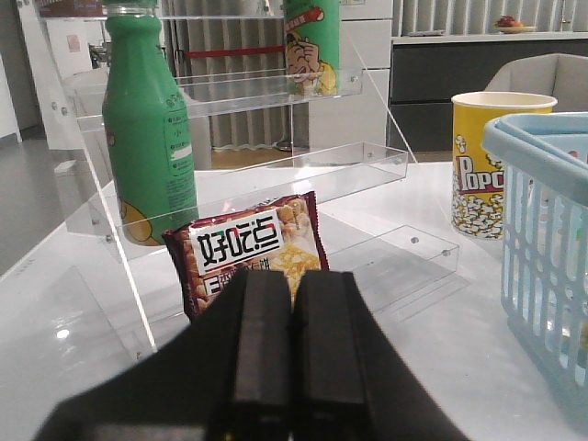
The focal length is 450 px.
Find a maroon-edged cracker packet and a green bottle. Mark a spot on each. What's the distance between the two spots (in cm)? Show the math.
Maroon-edged cracker packet: at (249, 249), depth ~ 37.1 cm
Green bottle: at (148, 138), depth ~ 34.7 cm
Offset across the image ~ 11.6 cm
Depth offset = 37.1 - 34.7 = 2.4 cm
Distance = sqrt(offset across the image**2 + depth offset**2) = sqrt(11.6**2 + 2.4**2) = 11.8 cm
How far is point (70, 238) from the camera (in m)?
0.642
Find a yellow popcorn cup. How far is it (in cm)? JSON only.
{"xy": [482, 161], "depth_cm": 56.1}
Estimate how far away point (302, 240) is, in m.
0.403
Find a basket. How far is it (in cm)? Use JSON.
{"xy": [542, 221], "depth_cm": 33.8}
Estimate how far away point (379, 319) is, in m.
0.445
